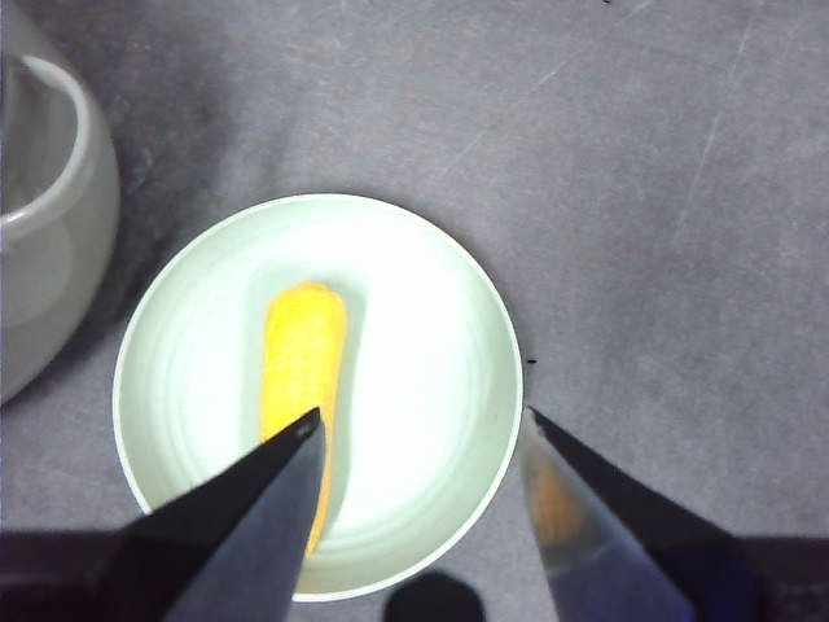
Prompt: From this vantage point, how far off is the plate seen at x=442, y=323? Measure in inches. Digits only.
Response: 12.8

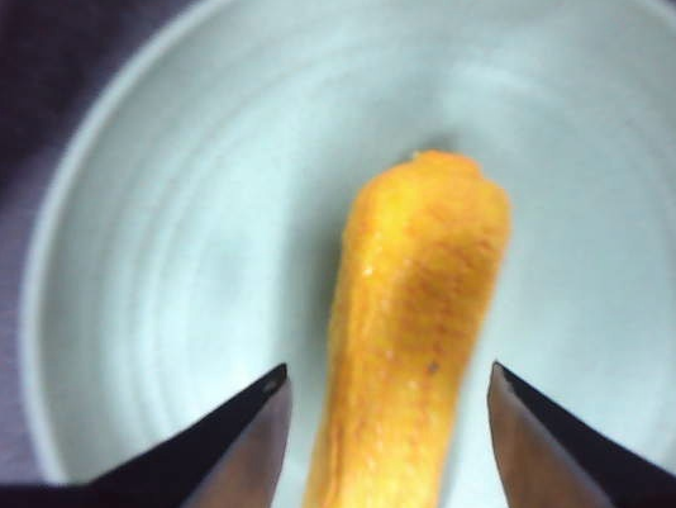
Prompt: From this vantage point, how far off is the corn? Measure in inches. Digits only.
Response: 5.3

